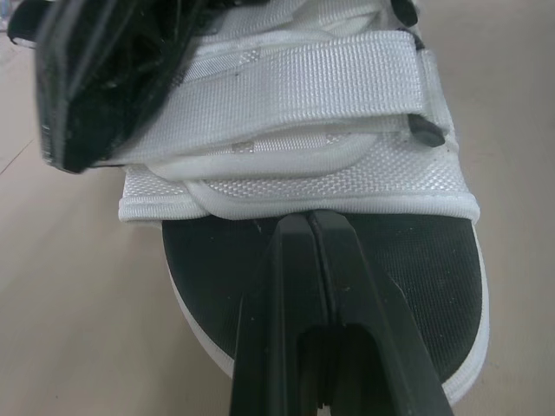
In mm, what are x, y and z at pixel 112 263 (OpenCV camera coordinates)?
(-70, 24, 142)

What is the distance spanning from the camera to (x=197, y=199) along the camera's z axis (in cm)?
10.2

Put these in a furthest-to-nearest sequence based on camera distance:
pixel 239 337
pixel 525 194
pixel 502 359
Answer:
1. pixel 525 194
2. pixel 502 359
3. pixel 239 337

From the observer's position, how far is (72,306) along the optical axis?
13.3cm

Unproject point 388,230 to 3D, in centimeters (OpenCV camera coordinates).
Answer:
(3.0, 0.7, 9.6)

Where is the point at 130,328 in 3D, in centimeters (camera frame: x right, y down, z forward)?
(-5.2, 4.4, 12.0)

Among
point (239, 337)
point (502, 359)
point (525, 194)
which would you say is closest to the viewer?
point (239, 337)

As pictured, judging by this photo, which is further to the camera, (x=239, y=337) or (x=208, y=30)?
(x=208, y=30)

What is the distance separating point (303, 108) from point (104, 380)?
106mm

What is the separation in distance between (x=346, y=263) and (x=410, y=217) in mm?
41

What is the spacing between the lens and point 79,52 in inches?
2.95

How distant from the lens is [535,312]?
0.09 m

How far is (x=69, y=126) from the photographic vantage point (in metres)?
0.08

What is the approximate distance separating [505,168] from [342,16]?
81 millimetres

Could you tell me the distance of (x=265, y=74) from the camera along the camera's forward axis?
97 mm

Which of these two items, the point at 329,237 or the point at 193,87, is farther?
the point at 193,87

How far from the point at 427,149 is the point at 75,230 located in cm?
15.7

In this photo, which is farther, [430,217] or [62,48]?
[430,217]

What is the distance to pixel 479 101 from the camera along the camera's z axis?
15.1 cm

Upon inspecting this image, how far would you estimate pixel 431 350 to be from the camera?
0.259ft

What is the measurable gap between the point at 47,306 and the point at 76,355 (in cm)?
3.1

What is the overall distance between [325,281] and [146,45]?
0.07 m

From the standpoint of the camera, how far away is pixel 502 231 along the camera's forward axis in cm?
11.1
